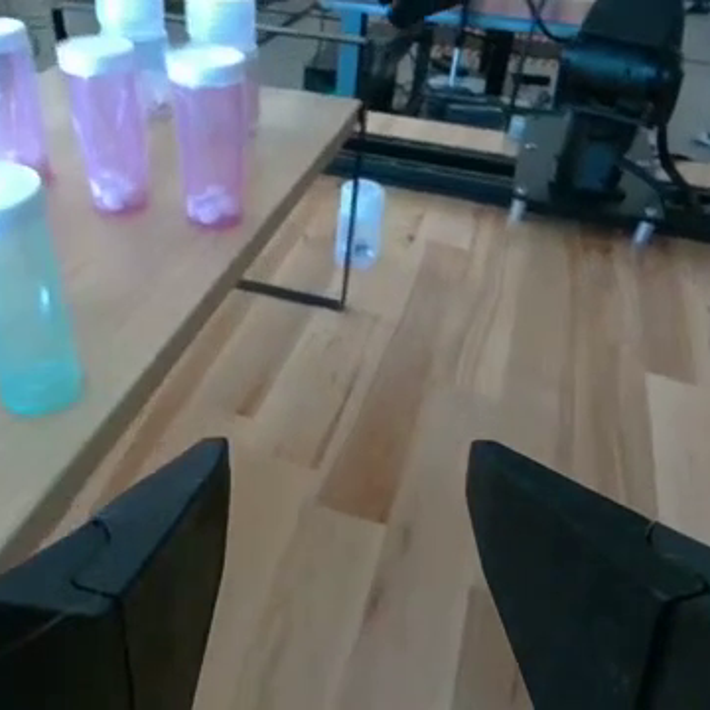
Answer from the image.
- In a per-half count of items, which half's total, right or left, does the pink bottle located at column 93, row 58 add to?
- left
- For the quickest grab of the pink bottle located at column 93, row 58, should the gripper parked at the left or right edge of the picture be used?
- left
